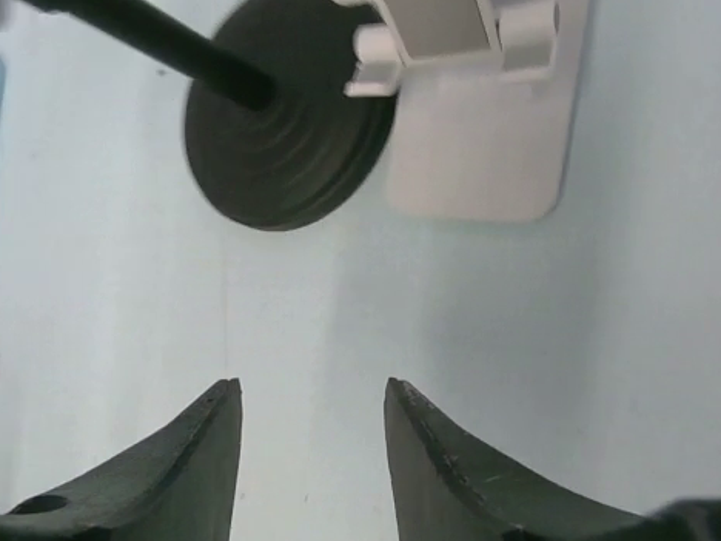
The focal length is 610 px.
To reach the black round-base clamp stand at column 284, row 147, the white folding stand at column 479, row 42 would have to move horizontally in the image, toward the left.
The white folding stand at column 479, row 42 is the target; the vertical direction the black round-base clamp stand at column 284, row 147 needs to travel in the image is up.
